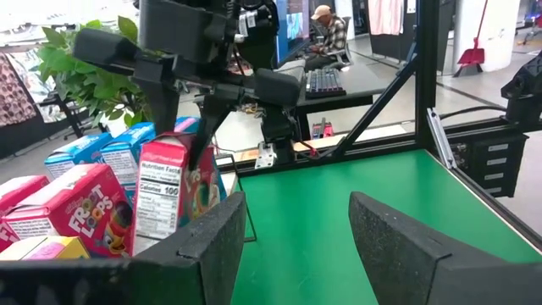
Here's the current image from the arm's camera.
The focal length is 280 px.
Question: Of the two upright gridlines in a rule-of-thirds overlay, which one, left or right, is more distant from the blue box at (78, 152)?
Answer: Right

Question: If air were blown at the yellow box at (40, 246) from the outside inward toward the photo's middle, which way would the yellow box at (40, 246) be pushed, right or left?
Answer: Right

